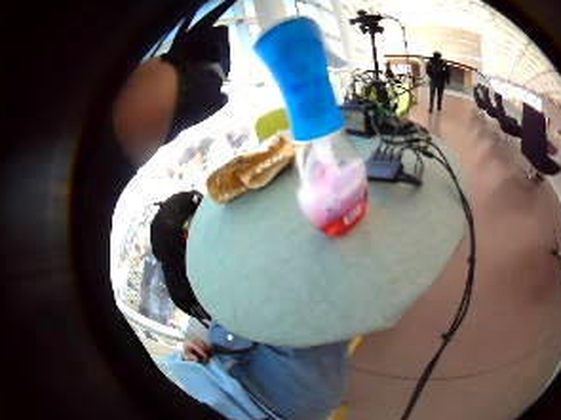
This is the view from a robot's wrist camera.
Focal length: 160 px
Report the depth value at the spot at pixel <326, 324>.
=> 15.3 centimeters
The spot at pixel <309, 249> and the spot at pixel <379, 327>: which is further from the camera?
=> The spot at pixel <309, 249>
i need the depth for the spot at pixel <212, 308>
=> 24.8 centimeters
Can you see whether the spot at pixel <331, 322> or the spot at pixel <358, 133> is farther from the camera?
=> The spot at pixel <358, 133>
Tell me the distance from the viewpoint to the spot at pixel <236, 221>.
=> 36.3 centimeters
